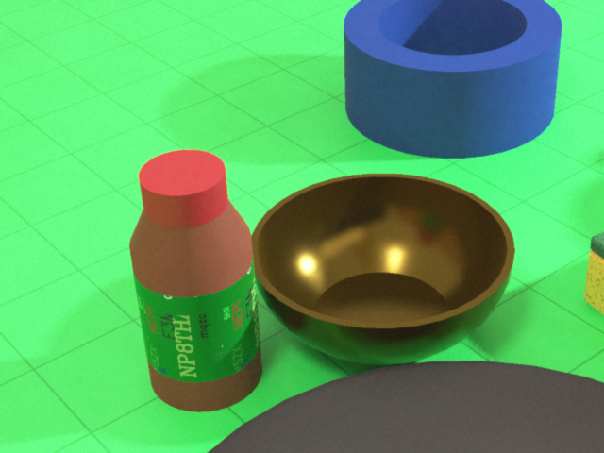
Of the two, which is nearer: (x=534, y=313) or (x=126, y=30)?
(x=534, y=313)

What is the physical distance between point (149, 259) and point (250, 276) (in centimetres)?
3.8

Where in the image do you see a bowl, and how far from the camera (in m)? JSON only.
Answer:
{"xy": [382, 265], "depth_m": 0.488}

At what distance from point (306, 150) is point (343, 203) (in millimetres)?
98

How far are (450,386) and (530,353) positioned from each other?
0.06m

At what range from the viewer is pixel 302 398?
397 millimetres

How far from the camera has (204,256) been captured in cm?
39.1

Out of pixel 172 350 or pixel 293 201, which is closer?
pixel 172 350

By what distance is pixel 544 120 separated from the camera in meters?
0.58

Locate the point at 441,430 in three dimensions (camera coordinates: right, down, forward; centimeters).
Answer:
(4.8, 7.1, 39.7)

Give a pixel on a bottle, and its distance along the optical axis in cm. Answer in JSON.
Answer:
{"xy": [195, 284], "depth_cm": 39.4}

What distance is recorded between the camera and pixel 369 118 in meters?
0.58

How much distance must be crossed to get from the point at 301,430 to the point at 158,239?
3.22 inches

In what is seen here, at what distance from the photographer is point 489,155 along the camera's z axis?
1.866ft

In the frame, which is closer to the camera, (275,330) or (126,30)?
(275,330)

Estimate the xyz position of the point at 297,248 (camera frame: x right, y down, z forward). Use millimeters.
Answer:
(-2, 9, 478)

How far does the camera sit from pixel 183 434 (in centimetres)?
41.9

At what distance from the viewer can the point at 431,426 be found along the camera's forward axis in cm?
39.7

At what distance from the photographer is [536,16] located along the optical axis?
1.925ft
